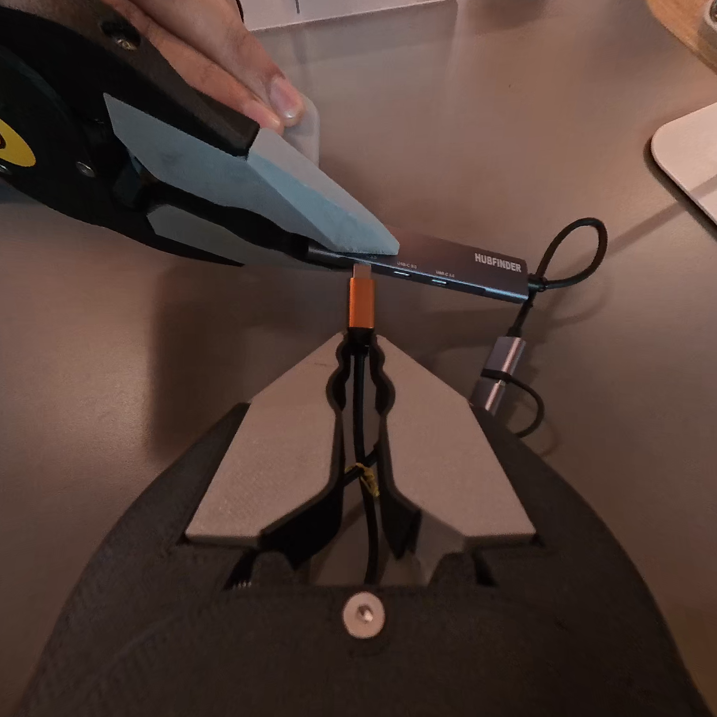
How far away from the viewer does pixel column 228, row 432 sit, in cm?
The camera is 8.6 cm from pixel column 228, row 432.
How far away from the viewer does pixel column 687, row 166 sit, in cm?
The camera is 23.4 cm from pixel column 687, row 166.
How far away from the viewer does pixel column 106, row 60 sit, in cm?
The camera is 9.5 cm from pixel column 106, row 60.
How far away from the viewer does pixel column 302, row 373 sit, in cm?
The camera is 10.8 cm from pixel column 302, row 373.
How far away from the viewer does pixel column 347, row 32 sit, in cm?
The camera is 28.9 cm from pixel column 347, row 32.
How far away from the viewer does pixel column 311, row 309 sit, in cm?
The camera is 20.6 cm from pixel column 311, row 309.
